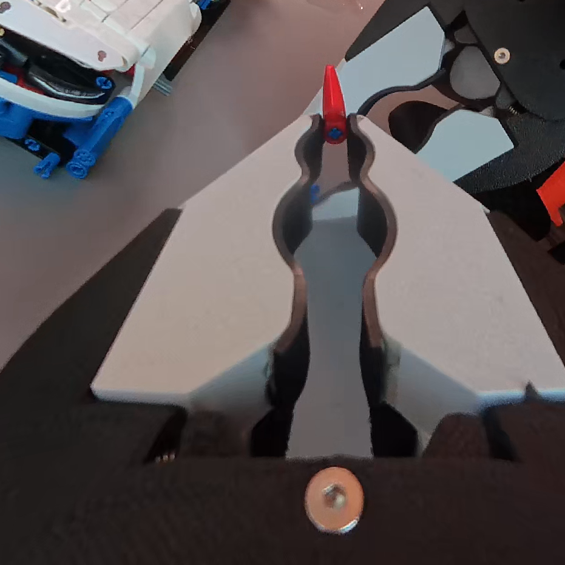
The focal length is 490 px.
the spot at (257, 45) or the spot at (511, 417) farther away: the spot at (257, 45)
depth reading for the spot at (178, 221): 96 millimeters
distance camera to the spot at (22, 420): 71 millimeters
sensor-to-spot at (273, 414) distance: 189 millimeters
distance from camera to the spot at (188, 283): 84 millimeters
